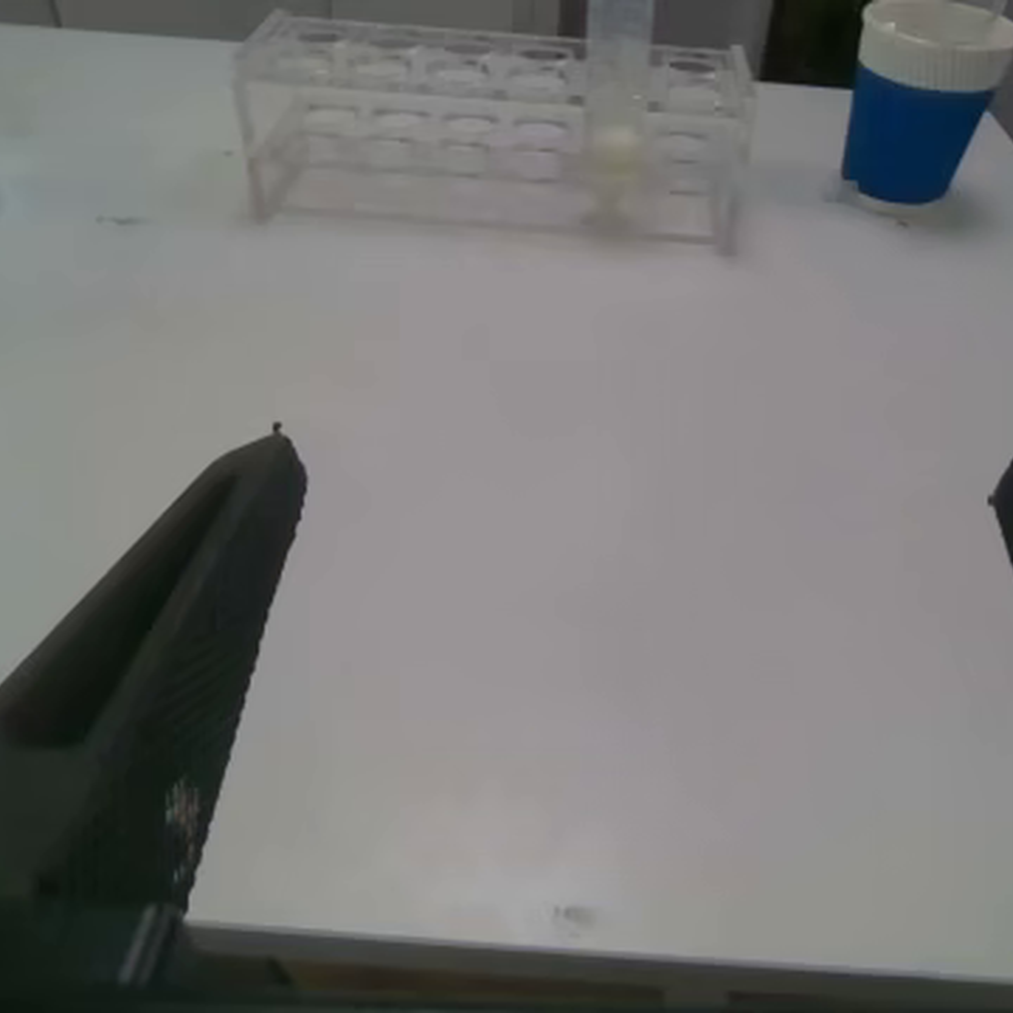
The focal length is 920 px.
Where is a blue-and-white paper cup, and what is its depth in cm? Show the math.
Pixel: (938, 46)
Endpoints: (852, 97), (980, 115)
Span in the image = sqrt((980 - 852)^2 + (115 - 97)^2) = 129 px
Physical span: about 6.3 cm
Distance from the camera = focal length * physical span / span in the image = 920 * 6.3 / 129 = 44.9 cm
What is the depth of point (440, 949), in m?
0.213
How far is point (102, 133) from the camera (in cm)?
51.1
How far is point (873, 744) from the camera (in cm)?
25.6
